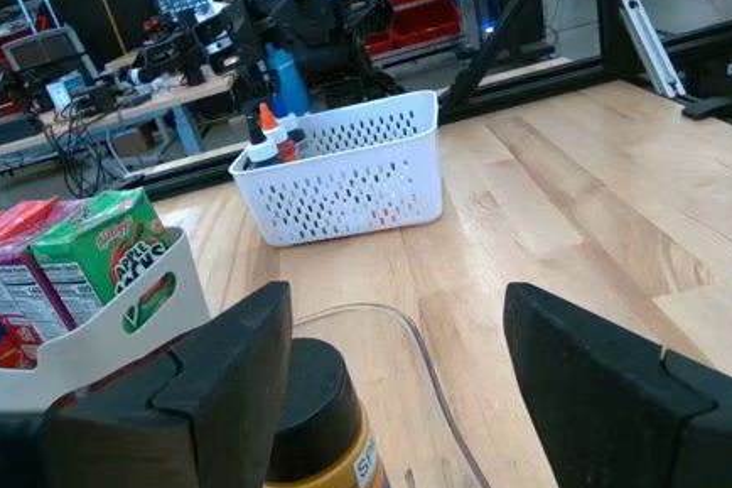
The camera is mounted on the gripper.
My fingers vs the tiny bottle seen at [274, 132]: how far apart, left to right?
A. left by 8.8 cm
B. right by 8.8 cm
A
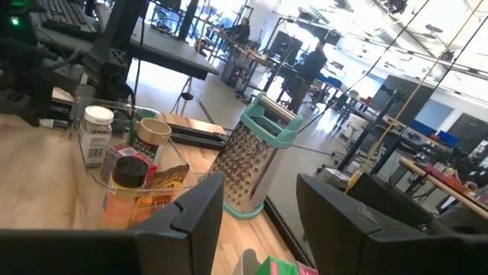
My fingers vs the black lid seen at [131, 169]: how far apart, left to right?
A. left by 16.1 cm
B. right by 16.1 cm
A
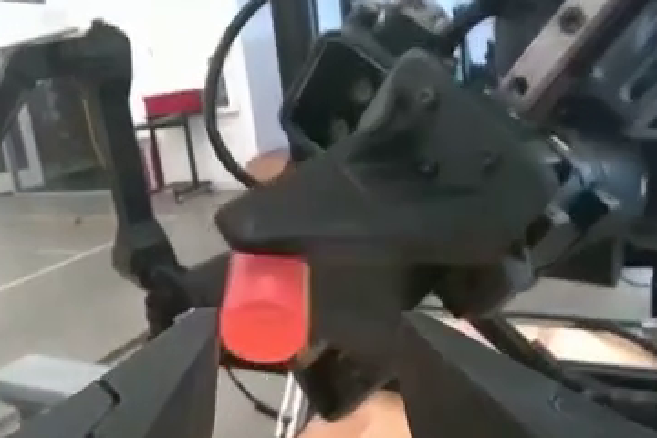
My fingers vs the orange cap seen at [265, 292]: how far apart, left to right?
Left by 1.0 cm
